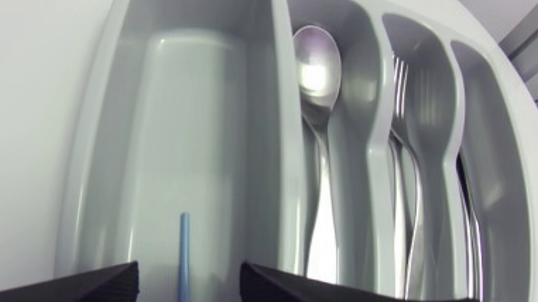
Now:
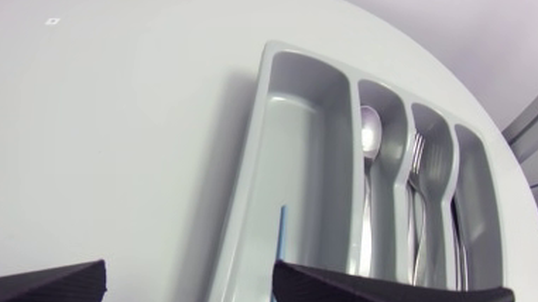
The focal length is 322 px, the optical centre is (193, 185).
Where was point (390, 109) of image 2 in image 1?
[349, 25]
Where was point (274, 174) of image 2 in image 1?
[167, 161]
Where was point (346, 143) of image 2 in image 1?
[272, 96]
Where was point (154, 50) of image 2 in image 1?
[12, 17]
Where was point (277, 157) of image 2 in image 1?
[171, 131]
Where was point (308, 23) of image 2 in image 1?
out of view
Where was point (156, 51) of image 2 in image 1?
[13, 18]
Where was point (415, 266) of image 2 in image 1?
[408, 265]
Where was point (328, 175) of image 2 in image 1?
[253, 150]
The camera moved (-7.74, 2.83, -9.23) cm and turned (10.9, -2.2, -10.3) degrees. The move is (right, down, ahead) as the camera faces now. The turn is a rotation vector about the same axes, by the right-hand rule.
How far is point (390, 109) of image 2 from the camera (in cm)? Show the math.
Match in image 1: (349, 25)
Lens distortion: too large to triangulate
Depth by eye ≈ 27.3 cm
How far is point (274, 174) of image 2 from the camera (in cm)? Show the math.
Match in image 1: (167, 161)
Lens distortion: small
Corrected for the turn = (167, 161) rotated by (-10.9, 2.2, 10.3) degrees = (179, 219)
Shift in x = 179 − 274 = -95 px
Pixels from centre = 179 − 193 = -14 px
Depth = (focal length × move right − pixels from centre × move ahead) / shift = (322 × (-7.74) − (-14) × (-9.23)) / (-95) = (-2492.28 − 129.22) / (-95) = -2621.5 / (-95) = 27.6 cm
